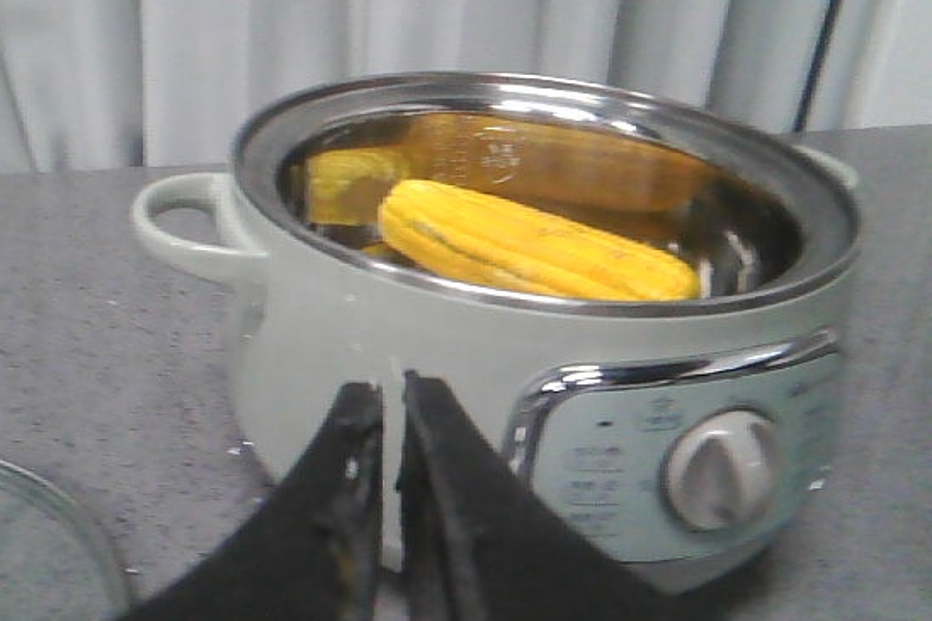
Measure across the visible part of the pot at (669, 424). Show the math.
Real span ≈ 24.7 cm
Edges: (142, 192), (836, 393)
Apparent span = √((836 − 142)² + (393 − 192)²) = 723 px
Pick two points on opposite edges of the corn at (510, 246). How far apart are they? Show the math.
Real span ≈ 15.5 cm
Edges: (380, 214), (698, 293)
Apparent span = √((698 − 380)² + (293 − 214)²) = 328 px
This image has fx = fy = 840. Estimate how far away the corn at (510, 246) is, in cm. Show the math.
Depth = focal length × real span / apparent span = 840 × 15.5 / 328 = 39.7 cm
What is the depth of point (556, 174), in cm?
42.8
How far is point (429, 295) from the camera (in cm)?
24.3
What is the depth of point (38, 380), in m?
0.421
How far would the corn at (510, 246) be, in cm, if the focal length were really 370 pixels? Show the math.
Depth = focal length × real span / apparent span = 370 × 15.5 / 328 = 17.5 cm
